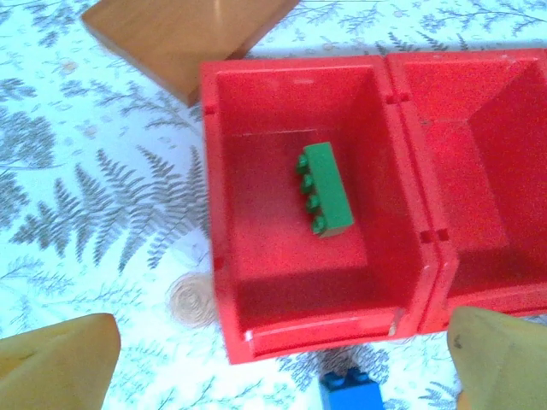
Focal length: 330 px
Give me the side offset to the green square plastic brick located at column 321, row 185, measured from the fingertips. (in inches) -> My estimate is 1.2 in right.
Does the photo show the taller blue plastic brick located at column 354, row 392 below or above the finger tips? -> In the photo, the taller blue plastic brick located at column 354, row 392 is below the finger tips.
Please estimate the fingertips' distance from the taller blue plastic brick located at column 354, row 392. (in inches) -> I estimate 5.5 in.
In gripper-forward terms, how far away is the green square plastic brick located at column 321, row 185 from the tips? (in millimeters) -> 147 mm ahead.
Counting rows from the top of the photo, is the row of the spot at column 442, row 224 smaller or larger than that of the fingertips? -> The row number is smaller for the spot at column 442, row 224.
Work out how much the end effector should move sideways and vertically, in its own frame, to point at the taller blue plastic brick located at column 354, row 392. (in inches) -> It's 1.8 in right and 4.6 in down in the gripper's frame.
